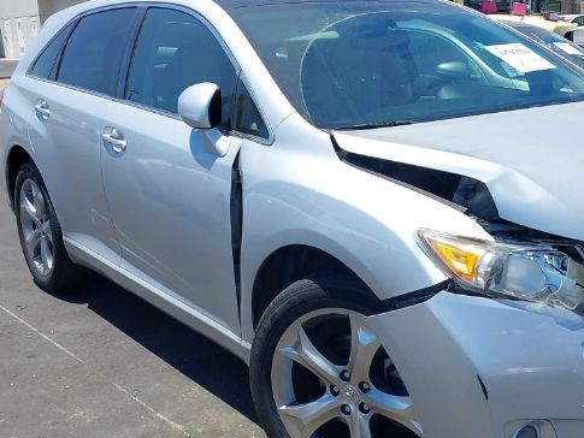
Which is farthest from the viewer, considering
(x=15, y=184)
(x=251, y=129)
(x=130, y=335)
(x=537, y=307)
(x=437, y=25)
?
(x=15, y=184)

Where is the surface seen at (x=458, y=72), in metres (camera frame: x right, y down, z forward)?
(0.74, -0.65, 3.68)

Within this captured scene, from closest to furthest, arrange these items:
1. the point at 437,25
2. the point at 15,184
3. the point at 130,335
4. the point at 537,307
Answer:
1. the point at 537,307
2. the point at 437,25
3. the point at 130,335
4. the point at 15,184

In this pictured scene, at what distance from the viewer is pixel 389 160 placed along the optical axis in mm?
2741

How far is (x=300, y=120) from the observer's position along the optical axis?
309 centimetres

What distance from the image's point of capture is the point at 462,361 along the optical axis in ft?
7.64

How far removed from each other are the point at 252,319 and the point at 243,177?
21.5 inches

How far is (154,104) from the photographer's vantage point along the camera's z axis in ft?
12.9

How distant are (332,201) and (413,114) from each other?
71 centimetres

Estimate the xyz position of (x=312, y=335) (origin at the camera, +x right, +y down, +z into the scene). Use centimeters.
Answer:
(7, 40, 293)

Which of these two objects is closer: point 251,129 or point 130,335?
point 251,129

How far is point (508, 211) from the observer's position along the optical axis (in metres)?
2.41

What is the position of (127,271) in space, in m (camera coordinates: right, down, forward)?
(-0.79, 0.25, 4.14)

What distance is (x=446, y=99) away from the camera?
3.46m

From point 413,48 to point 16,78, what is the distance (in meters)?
2.84

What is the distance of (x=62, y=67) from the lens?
4.94m

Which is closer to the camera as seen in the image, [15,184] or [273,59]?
[273,59]

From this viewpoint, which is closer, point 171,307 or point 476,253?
point 476,253

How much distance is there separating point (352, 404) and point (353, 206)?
2.19ft

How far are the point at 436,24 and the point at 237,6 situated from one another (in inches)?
37.3

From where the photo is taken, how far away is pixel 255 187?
3.11m

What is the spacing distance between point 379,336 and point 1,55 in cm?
6296

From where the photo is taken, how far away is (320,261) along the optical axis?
116 inches
